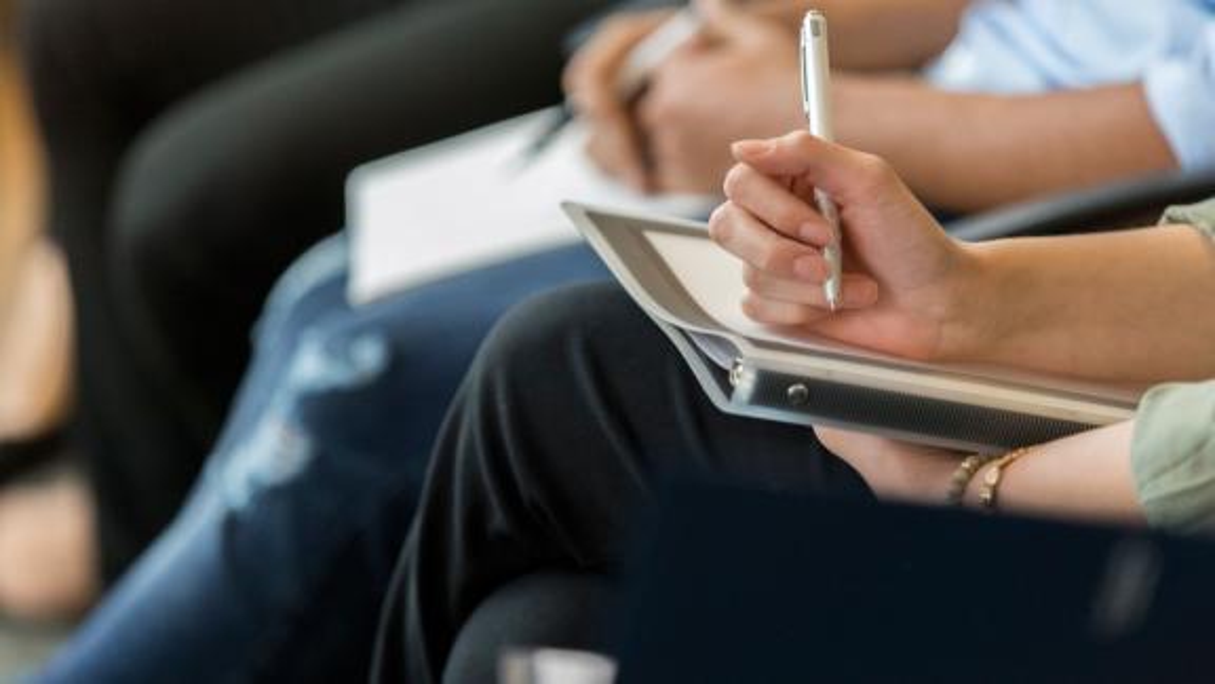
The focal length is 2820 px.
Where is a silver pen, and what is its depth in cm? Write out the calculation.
Location: (823, 131)
Opposite edges: (811, 11), (836, 309)
Apparent size = √((836 - 811)² + (309 - 11)²) = 299 px
Actual size ≈ 13.1 cm
Depth = focal length · actual size / apparent size = 2820 · 13.1 / 299 = 123.6 cm
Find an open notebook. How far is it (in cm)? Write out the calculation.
Location: (821, 364)
Opposite edges: (564, 207), (1125, 419)
Apparent size = √((1125 - 564)² + (419 - 207)²) = 600 px
Actual size ≈ 25.9 cm
Depth = focal length · actual size / apparent size = 2820 · 25.9 / 600 = 121.7 cm
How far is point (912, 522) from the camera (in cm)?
96.9
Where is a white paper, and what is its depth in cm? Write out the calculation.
Location: (477, 203)
Opposite edges: (351, 233), (714, 199)
Apparent size = √((714 - 351)² + (233 - 199)²) = 365 px
Actual size ≈ 22.1 cm
Depth = focal length · actual size / apparent size = 2820 · 22.1 / 365 = 170.7 cm
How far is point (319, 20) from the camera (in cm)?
215.6
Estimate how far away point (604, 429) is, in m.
1.306
